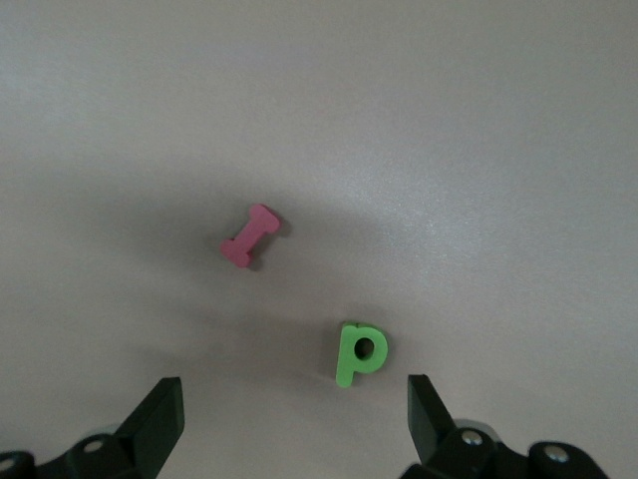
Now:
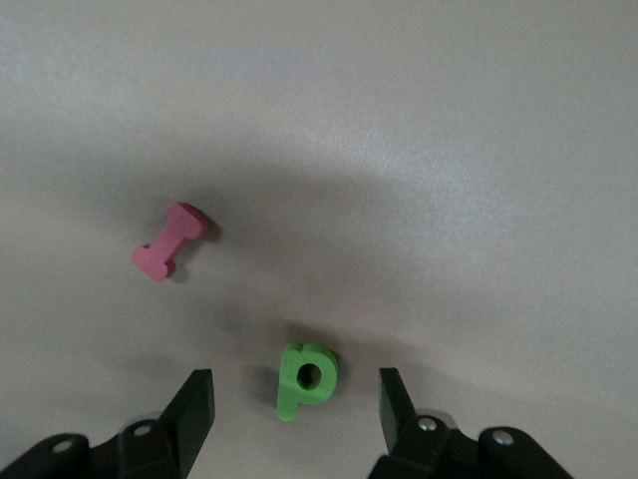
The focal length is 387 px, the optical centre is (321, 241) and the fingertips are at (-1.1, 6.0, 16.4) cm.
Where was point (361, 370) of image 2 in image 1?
[407, 346]
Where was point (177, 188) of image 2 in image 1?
[255, 191]
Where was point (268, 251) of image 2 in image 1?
[332, 246]
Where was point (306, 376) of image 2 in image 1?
[361, 347]
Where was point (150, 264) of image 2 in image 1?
[234, 254]
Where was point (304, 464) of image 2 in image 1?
[356, 427]
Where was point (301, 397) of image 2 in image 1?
[357, 367]
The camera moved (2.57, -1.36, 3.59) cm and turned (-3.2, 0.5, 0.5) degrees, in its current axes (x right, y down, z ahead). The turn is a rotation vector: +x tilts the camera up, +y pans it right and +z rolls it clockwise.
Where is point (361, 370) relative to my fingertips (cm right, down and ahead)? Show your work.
Match in image 1: (407, 346)
Lens distortion: small
Without the rotation = (407, 346) rotated by (3.2, -0.5, -0.5) degrees = (403, 322)
Shift in y = 322 - 370 = -48 px
Pixels from centre = 322 - 241 = 81 px
Depth = (focal length * move down - pixels from centre * move ahead) / shift = (387 * (-1.36) - 81 * 3.59) / (-48) = (-526.32 - 290.79) / (-48) = -817.11 / (-48) = 17.0 cm
Right of the camera = (x - centre x) * depth / focal length = (361 - 321) * 17.0 / 387 = 1.8 cm
Down from the camera = (y - centre y) * depth / focal length = (370 - 241) * 17.0 / 387 = 5.7 cm
From the fingertips = (right, down, depth) - fingertips = (1.8, 5.7, 17.0) - (-1.1, 6.0, 16.4) = (2.9, -0.3, 0.6) cm
Between the fingers? maybe
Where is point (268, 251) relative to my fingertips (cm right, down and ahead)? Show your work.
Match in image 1: (332, 246)
Lens distortion: small
Without the rotation = (332, 246) rotated by (3.2, -0.5, -0.5) degrees = (329, 224)
Shift in x = 329 - 268 = 61 px
Pixels from centre = 329 - 321 = 8 px
Depth = (focal length * move right - pixels from centre * move ahead) / shift = (387 * 2.57 - 8 * 3.59) / 61 = (994.59 - 28.72) / 61 = 965.87 / 61 = 15.8 cm
Right of the camera = (x - centre x) * depth / focal length = (268 - 321) * 15.8 / 387 = -2.2 cm
Down from the camera = (y - centre y) * depth / focal length = (251 - 241) * 15.8 / 387 = 0.4 cm
From the fingertips = (right, down, depth) - fingertips = (-2.2, 0.4, 15.8) - (-1.1, 6.0, 16.4) = (-1.1, -5.6, -0.6) cm
Between the fingers? no
